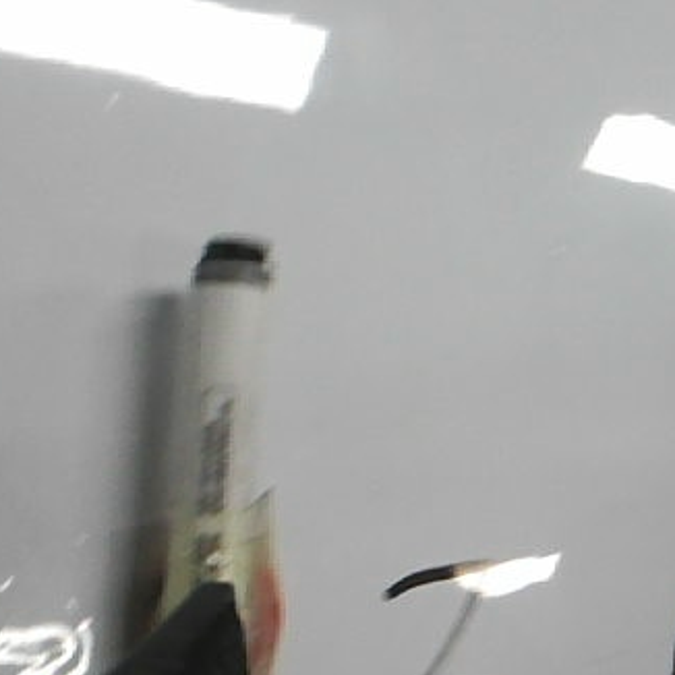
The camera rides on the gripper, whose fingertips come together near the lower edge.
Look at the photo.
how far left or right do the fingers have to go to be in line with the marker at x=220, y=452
That's 4.5 centimeters to the left.

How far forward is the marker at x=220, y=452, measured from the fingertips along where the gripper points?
Around 7.8 centimeters forward.

